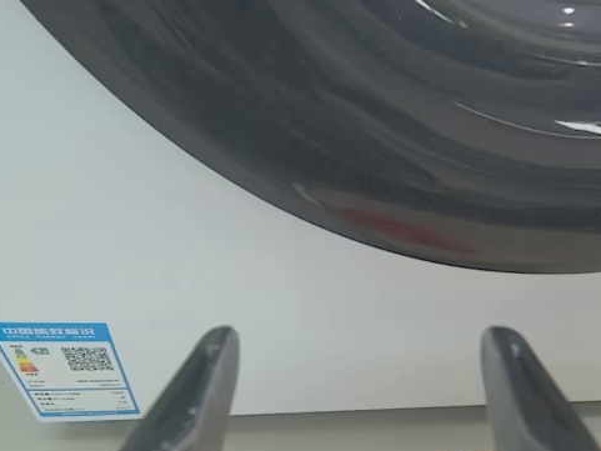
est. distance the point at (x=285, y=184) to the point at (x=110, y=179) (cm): 9
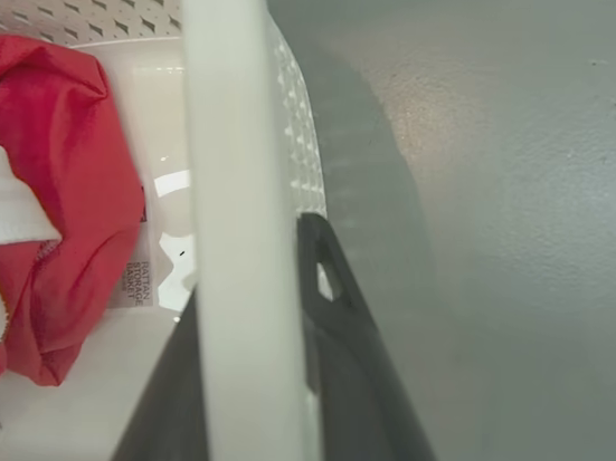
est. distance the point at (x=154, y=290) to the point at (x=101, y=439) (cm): 7
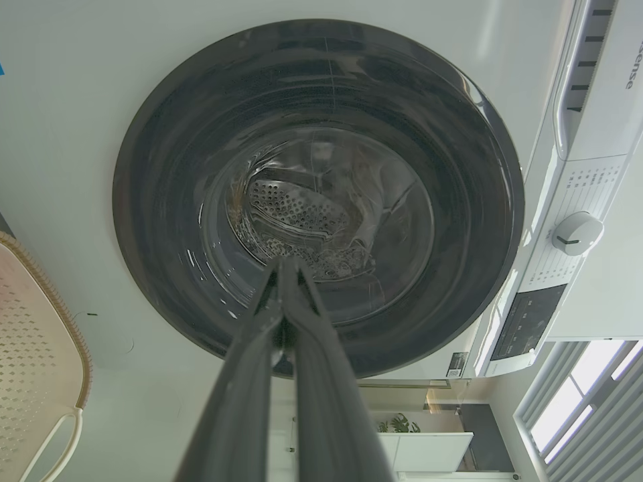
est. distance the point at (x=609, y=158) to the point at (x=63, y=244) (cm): 70
